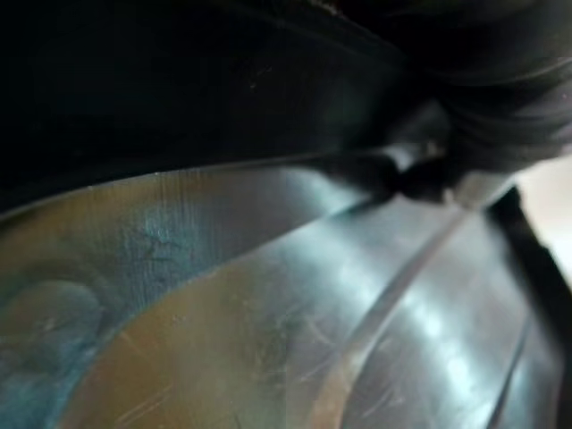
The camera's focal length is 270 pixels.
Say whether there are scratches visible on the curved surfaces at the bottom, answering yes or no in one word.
yes
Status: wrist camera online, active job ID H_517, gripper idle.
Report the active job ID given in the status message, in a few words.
Job ID H_517
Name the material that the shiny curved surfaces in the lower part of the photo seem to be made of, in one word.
metal
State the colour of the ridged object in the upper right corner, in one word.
black
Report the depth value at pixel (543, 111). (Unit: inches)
~2.4 inches
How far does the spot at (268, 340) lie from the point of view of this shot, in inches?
~3.2 inches
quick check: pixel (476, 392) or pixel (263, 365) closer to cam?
Pixel (263, 365)
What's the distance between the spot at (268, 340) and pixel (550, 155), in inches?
~3.7 inches
